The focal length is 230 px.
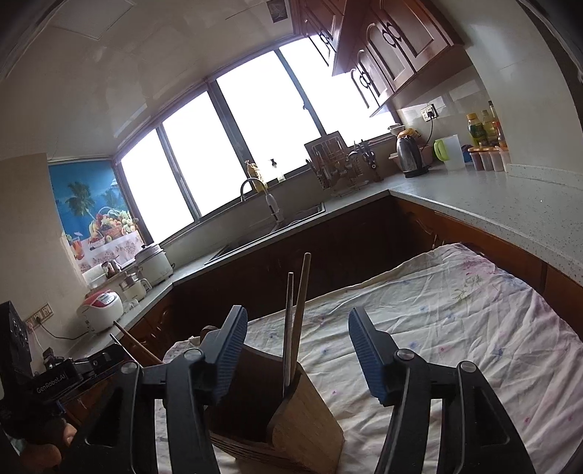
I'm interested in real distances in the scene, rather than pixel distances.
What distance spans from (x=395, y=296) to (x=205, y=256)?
5.417 ft

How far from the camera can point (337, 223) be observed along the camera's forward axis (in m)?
1.141

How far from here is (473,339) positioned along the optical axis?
20.6 centimetres

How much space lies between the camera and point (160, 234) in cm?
212.9

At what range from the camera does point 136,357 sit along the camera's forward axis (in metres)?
0.852

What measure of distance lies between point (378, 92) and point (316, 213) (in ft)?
2.928

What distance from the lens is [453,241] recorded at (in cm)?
56.9

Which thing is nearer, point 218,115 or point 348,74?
point 348,74

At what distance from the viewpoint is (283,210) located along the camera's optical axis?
1.710 metres

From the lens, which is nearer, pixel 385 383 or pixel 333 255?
pixel 385 383

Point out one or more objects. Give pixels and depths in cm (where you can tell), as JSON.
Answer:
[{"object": "holder", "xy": [308, 422], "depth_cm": 13.6}, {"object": "U-shaped kitchen counter", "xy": [476, 204], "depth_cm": 43.7}, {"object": "wooden chopstick", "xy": [303, 294]}, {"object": "metal chopstick", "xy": [288, 331], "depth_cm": 14.0}]

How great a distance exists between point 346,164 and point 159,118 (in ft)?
6.095

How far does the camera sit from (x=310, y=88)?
5.390 ft

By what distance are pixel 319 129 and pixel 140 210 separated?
77.86 inches

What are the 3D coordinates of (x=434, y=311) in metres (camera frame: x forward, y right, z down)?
(0.296, 0.227, 0.115)

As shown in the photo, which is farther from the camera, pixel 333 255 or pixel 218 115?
pixel 218 115

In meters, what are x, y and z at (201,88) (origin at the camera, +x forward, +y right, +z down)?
(1.688, -0.836, -1.400)

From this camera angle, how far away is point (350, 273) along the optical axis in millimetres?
1204
